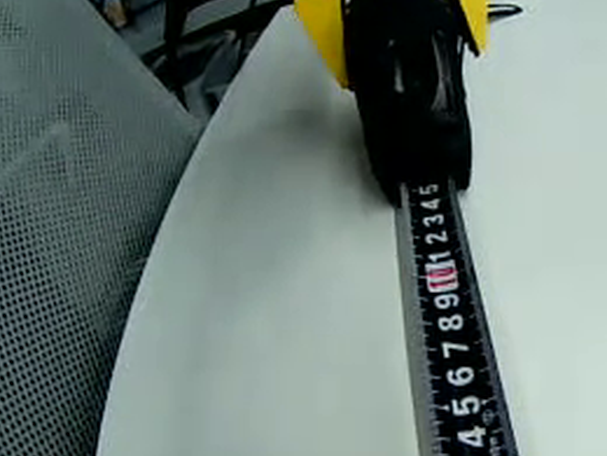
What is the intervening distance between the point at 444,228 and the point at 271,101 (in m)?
0.205

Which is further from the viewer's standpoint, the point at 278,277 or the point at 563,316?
the point at 278,277

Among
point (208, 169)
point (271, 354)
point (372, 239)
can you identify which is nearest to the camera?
point (271, 354)

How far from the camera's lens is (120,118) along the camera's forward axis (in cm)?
29.7

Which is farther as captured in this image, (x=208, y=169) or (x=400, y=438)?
(x=208, y=169)

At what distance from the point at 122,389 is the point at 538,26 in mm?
360

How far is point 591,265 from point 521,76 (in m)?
0.162

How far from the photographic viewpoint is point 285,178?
265 mm

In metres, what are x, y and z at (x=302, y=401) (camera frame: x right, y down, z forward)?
(-0.002, 0.058, 0.163)

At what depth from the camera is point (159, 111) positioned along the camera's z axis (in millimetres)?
329

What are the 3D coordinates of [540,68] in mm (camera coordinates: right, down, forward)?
(140, -106, 277)

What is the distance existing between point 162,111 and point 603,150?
0.902ft

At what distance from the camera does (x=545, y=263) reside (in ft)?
0.549

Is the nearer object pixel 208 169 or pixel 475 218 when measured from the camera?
pixel 475 218

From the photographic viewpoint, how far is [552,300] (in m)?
0.154

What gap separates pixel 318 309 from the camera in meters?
0.189

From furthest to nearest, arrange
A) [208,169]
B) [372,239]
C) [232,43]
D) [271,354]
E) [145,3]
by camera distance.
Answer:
[232,43] → [145,3] → [208,169] → [372,239] → [271,354]

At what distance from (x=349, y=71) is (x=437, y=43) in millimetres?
42

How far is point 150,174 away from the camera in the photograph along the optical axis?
307 millimetres

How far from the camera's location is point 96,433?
211 millimetres

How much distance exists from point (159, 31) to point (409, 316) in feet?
3.771

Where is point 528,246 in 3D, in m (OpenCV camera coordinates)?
(0.085, 0.006, 0.175)

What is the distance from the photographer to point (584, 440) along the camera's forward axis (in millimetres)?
115
